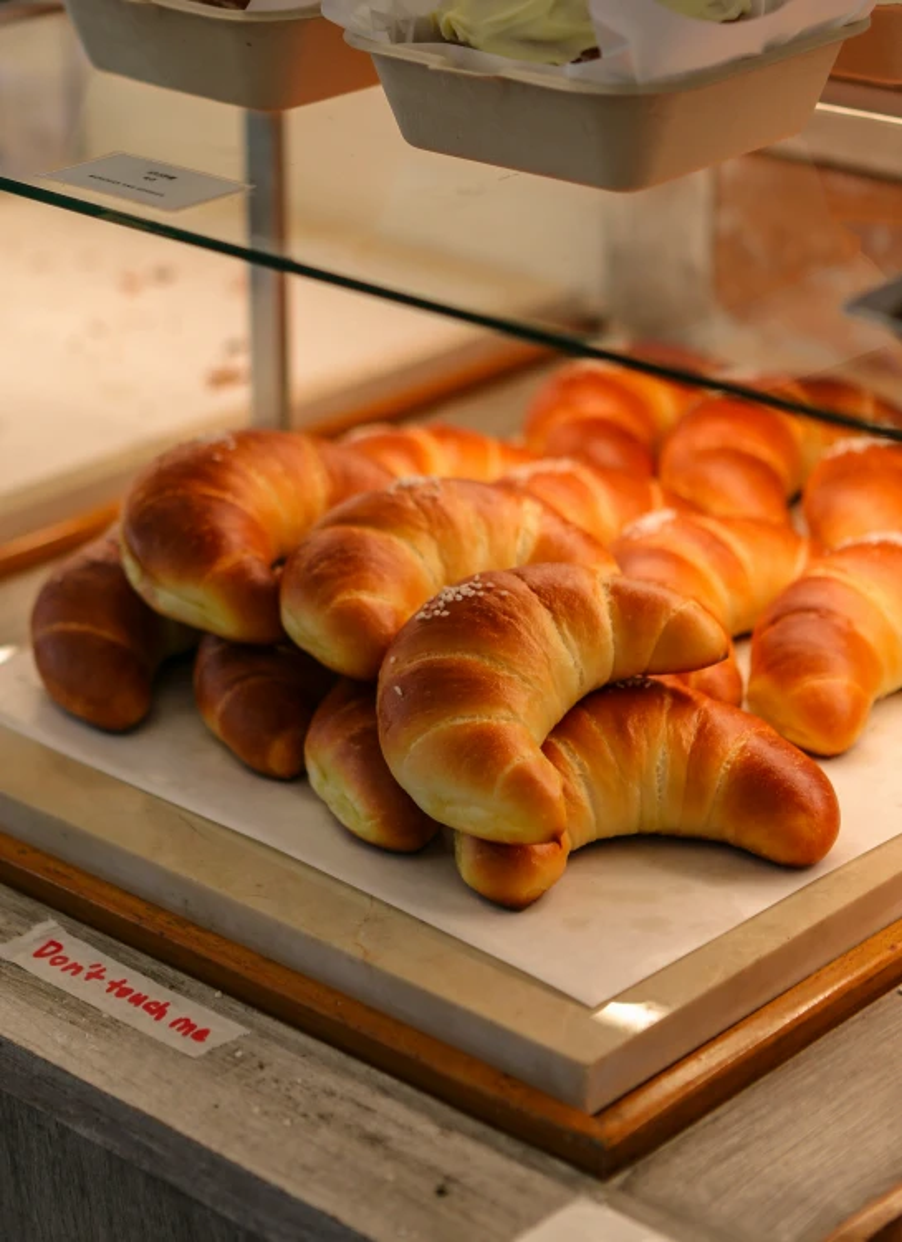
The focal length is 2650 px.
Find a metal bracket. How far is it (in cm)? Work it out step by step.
Position in the image: (268, 278)
Opposite edges: (265, 113), (272, 427)
Apparent size = sqrt((272 - 265)^2 + (427 - 113)^2) = 314 px
True size ≈ 15.2 cm
Depth = focal length * true size / apparent size = 2650 * 15.2 / 314 = 128.3 cm
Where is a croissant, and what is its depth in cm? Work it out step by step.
Position in the image: (664, 788)
Opposite edges: (459, 834), (816, 764)
Apparent size = sqrt((816 - 459)^2 + (834 - 764)^2) = 364 px
True size ≈ 13.0 cm
Depth = focal length * true size / apparent size = 2650 * 13.0 / 364 = 94.6 cm
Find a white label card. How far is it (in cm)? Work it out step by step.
Position in the image: (146, 182)
Opposite edges: (47, 172), (245, 192)
Apparent size = sqrt((245 - 47)^2 + (192 - 172)^2) = 199 px
True size ≈ 7.2 cm
Depth = focal length * true size / apparent size = 2650 * 7.2 / 199 = 95.9 cm
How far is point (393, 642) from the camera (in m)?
0.97
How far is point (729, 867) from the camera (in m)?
0.96
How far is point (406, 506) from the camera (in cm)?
101.1
